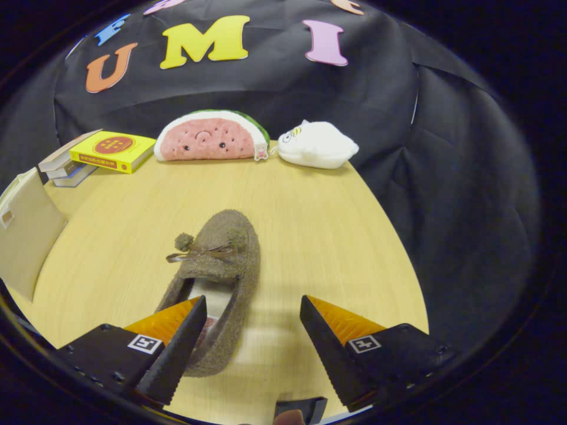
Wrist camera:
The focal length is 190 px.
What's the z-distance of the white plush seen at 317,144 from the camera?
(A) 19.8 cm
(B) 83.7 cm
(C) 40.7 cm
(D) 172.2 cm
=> C
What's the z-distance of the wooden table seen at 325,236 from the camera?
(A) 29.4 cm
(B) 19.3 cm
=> A
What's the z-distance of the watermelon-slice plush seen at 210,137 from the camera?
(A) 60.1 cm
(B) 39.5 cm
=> B
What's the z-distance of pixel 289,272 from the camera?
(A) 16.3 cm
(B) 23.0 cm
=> B
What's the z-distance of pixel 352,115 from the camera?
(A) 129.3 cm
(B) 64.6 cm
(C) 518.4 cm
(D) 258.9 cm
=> B
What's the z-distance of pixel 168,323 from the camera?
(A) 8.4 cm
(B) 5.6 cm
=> A
